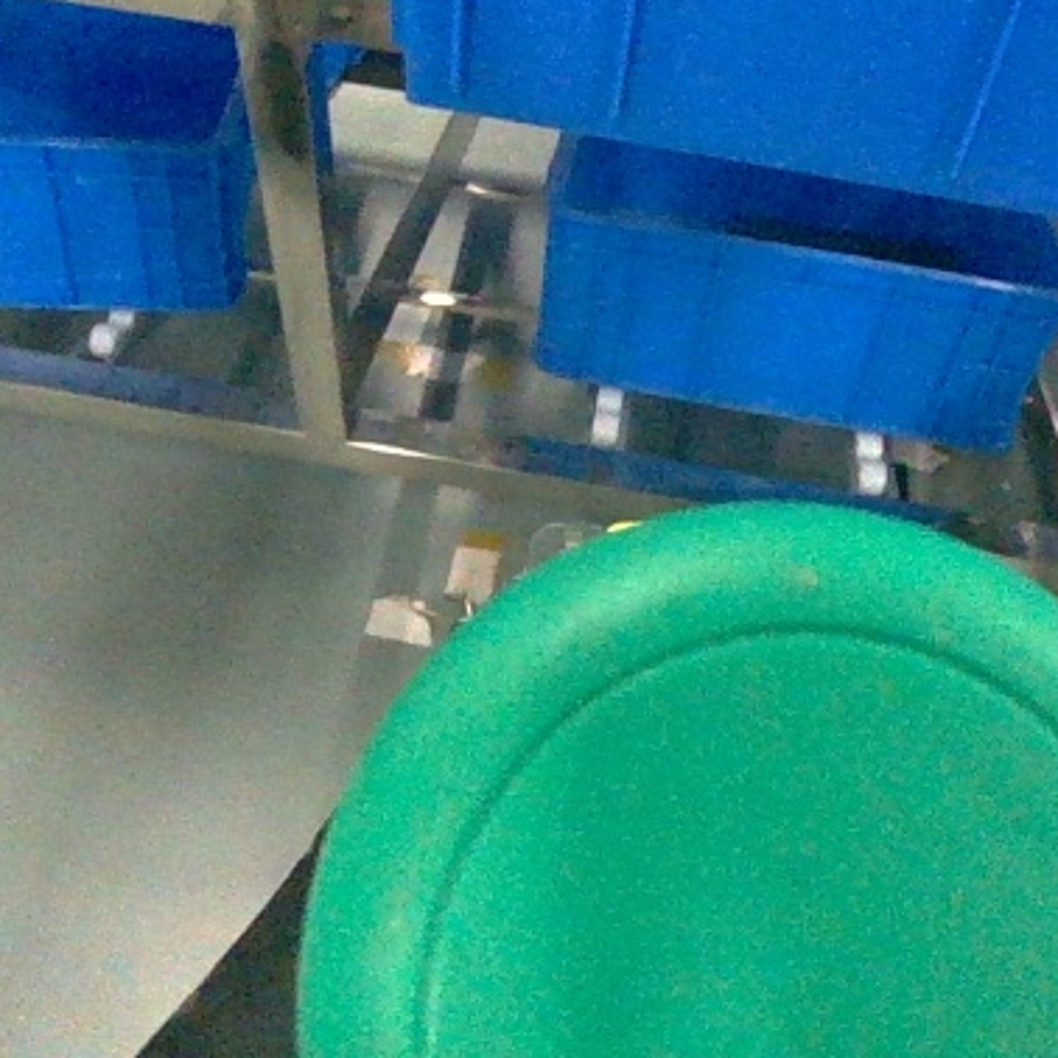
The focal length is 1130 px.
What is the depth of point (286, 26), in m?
0.610
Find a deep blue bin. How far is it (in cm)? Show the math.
Location: (712, 281)
Edges: (551, 253), (1050, 341)
Size in pixels = sqrt((1050 - 551)^2 + (341 - 253)^2) = 507 px
Real size ≈ 40.9 cm
Distance from the camera = focal length * real size / size in pixels = 1130 * 40.9 / 507 = 91.2 cm
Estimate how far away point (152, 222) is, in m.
0.940
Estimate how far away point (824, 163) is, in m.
0.461
